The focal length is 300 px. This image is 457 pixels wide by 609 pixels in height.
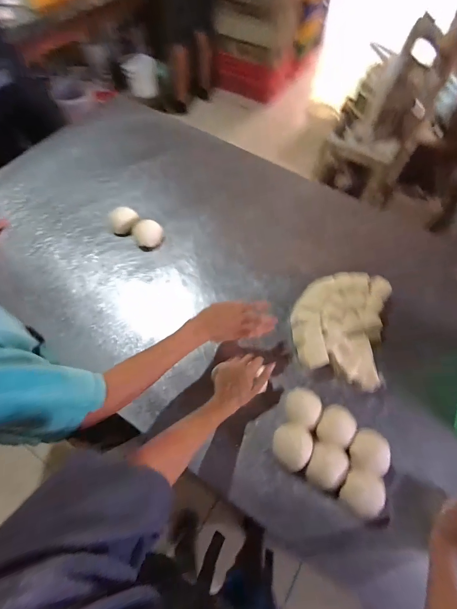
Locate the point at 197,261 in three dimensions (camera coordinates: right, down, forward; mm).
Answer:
(-84, -116, 824)

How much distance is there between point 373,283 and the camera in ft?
2.486

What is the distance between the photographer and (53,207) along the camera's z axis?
3.013 ft

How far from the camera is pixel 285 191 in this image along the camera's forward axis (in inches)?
40.61

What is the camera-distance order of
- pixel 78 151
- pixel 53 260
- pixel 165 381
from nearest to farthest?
pixel 165 381 < pixel 53 260 < pixel 78 151

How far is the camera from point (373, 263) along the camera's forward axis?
2.880 feet

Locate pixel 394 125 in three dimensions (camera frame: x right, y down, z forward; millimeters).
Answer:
(800, -861, 1458)

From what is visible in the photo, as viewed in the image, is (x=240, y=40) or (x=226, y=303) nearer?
(x=226, y=303)

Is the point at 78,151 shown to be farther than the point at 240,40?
No

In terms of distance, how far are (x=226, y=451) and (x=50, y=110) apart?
2.082 metres

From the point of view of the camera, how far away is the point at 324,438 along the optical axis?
60.1cm

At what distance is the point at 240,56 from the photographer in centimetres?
230.8

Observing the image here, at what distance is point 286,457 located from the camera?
0.580 metres

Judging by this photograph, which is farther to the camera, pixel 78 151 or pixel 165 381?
pixel 78 151

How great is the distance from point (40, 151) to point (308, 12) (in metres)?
2.199

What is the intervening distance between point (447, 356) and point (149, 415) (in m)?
0.731

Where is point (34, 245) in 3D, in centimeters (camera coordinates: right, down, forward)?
(-52.8, -16.1, 82.4)

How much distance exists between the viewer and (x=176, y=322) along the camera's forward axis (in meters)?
0.761

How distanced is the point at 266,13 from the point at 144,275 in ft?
7.777

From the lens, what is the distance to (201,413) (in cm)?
58.8

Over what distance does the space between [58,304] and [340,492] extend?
0.751 m

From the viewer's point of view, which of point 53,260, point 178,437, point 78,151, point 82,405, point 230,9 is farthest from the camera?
point 230,9

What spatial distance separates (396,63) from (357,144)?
334mm
